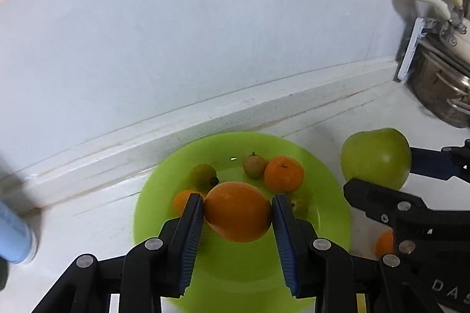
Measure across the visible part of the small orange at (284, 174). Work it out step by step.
Physical span ~ 4.2 cm
Endpoints: (263, 175), (304, 174)
Apparent span = sqrt((304 - 263)**2 + (175 - 174)**2) = 41 px
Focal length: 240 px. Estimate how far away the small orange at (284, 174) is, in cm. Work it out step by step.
Depth = focal length * physical span / apparent span = 240 * 4.2 / 41 = 24.6 cm
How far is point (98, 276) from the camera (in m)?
0.059
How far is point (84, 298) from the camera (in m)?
0.045
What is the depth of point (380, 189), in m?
0.107
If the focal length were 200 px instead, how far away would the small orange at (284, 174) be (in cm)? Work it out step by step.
Depth = focal length * physical span / apparent span = 200 * 4.2 / 41 = 20.5 cm
